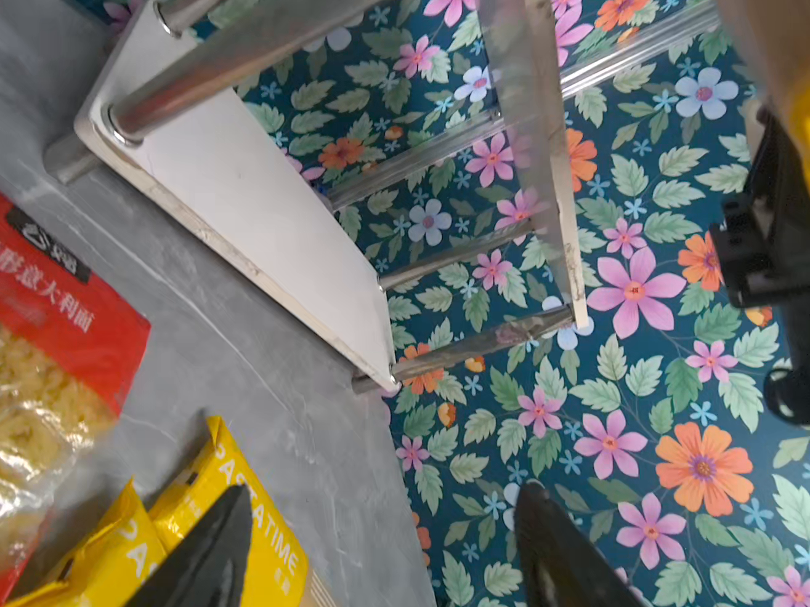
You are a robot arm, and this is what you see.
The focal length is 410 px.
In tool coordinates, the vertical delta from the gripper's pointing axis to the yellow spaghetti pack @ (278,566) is 26cm down.
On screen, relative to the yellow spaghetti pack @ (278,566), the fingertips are higher.
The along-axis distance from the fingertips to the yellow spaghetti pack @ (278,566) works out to 14cm.
